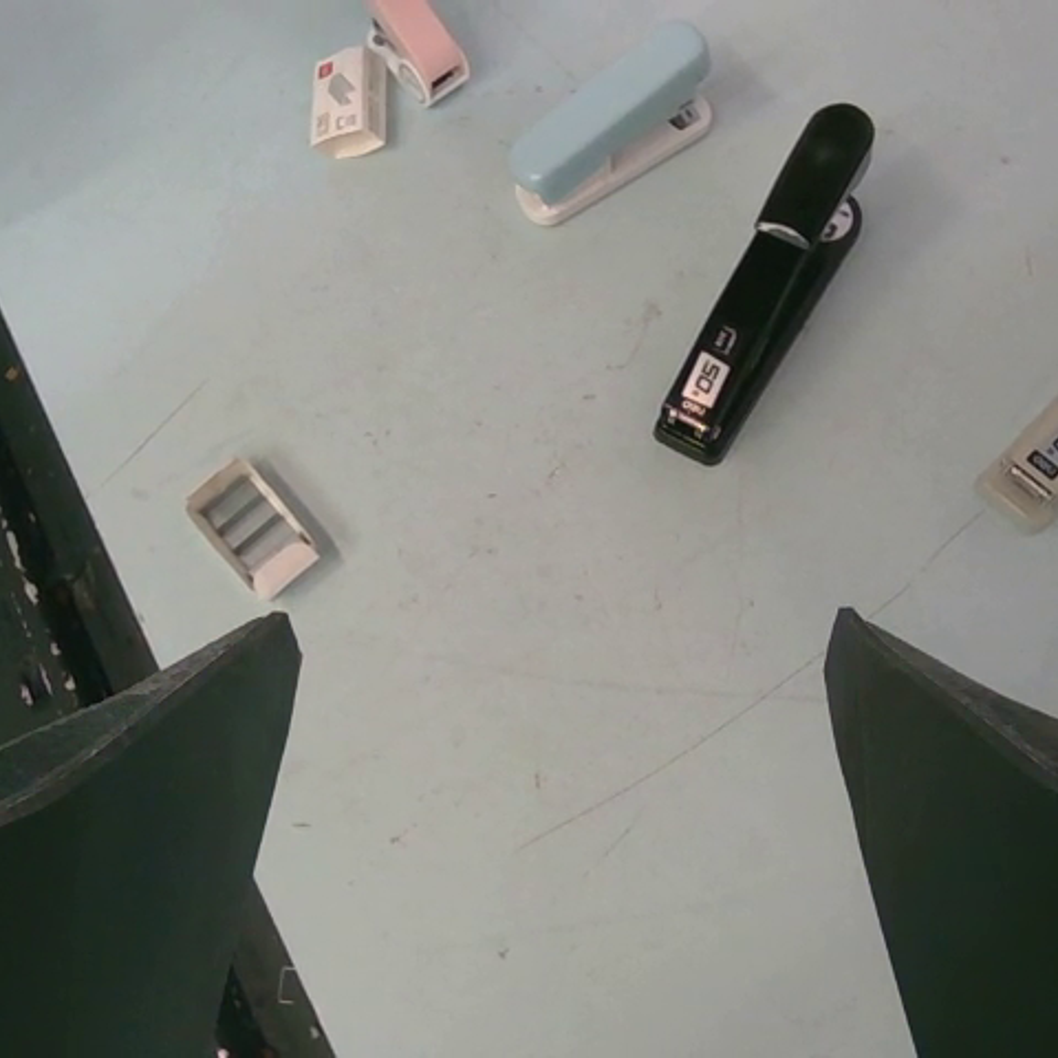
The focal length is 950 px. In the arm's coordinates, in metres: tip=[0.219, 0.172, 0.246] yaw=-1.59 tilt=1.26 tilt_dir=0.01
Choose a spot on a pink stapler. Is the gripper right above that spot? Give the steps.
Pink stapler: pixel (413, 42)
Going straight down, the gripper lands at: (608, 790)
Error right in the picture ≈ -0.090 m
Error up in the picture ≈ 0.349 m
Picture right, in the arm's axes = (cos(yaw), sin(yaw)) = (cos(-1.59), sin(-1.59)) = (-0.019, -1.000)
Picture up, in the arm's axes = (-sin(yaw), cos(yaw)) = (1.000, -0.019)
Move = error right · picture right + error up · picture up = -0.090 · (-0.019, -1.000) + 0.349 · (1.000, -0.019) = (0.351, 0.083) m
Target = tip + move = (0.219, 0.172) + (0.351, 0.083) = (0.570, 0.255) m
Distance to move = √(0.351² + 0.083²) = 0.361 m
Lined up (within 0.02 m)? 0.361 ≥ 0.02, so no
